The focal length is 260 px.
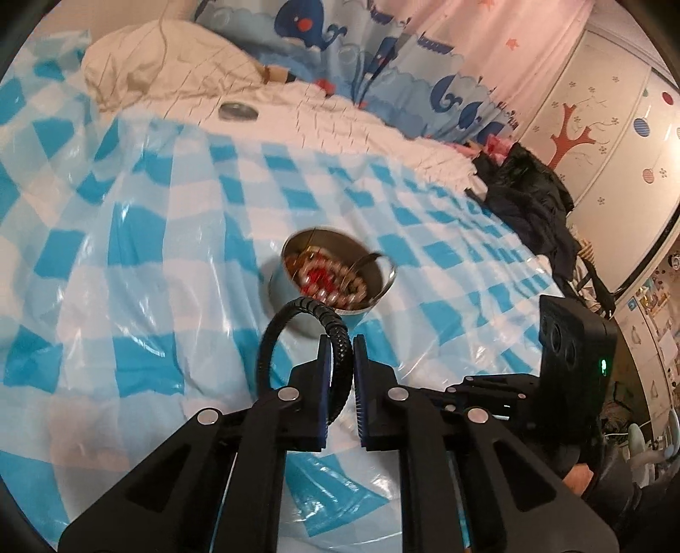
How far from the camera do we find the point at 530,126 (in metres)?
1.23

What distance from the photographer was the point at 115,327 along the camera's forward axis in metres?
0.14

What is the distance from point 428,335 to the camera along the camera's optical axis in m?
0.27

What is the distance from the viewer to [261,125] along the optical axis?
1.668ft

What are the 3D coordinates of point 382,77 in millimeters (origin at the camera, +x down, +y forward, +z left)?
(-803, 821, -179)

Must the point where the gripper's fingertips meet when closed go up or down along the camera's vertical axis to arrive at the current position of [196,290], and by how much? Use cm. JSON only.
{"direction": "up", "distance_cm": 2.4}

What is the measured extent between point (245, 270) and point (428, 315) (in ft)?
0.66

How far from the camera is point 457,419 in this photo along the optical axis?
66mm

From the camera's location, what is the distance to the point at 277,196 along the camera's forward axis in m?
0.33

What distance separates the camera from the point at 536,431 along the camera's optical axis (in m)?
0.11

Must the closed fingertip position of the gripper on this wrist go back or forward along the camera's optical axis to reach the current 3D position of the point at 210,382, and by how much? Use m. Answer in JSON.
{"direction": "forward", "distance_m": 0.029}

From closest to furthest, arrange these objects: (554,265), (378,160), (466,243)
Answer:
1. (466,243)
2. (378,160)
3. (554,265)

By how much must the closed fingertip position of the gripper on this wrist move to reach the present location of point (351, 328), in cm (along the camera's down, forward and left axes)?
(1.3, 10.7, -1.3)

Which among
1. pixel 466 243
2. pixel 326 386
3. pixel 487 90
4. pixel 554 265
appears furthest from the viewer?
pixel 487 90

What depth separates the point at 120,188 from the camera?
0.17 metres

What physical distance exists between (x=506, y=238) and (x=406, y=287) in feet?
2.04

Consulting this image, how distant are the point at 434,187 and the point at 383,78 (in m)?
0.60

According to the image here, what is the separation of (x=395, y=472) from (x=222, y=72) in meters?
1.00

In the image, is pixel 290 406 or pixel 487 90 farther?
pixel 487 90

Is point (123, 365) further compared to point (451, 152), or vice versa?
point (451, 152)

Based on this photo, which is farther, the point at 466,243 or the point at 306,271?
the point at 466,243

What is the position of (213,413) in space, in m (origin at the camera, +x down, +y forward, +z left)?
(0.042, 0.066, 0.038)

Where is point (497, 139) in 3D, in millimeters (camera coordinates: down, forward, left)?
(-781, 1139, -912)

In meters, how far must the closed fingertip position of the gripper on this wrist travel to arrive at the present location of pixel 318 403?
0.05

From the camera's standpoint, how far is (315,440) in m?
0.06

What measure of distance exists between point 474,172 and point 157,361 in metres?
1.26

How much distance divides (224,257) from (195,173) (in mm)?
125
